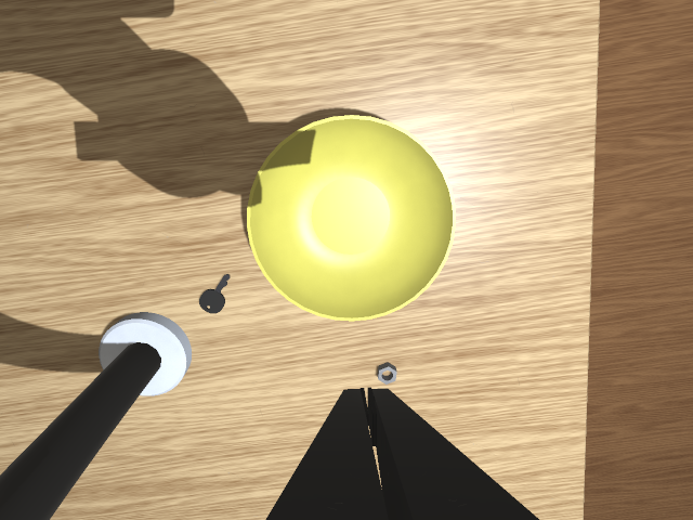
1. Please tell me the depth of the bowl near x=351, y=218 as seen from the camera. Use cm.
42.2cm
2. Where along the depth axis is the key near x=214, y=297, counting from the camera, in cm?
44.6cm
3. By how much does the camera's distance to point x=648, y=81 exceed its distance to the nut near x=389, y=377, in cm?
57.0cm
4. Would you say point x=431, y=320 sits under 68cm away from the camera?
yes
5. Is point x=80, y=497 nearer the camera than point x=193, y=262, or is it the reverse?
point x=193, y=262
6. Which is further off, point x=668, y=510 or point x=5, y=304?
point x=668, y=510
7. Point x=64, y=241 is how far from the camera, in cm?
43.0cm
